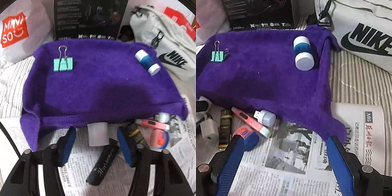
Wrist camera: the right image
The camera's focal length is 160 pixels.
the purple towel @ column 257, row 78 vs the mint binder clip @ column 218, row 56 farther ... The mint binder clip.
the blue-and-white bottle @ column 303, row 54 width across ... 3.3 centimeters.
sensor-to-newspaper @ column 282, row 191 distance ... 18.5 centimeters.
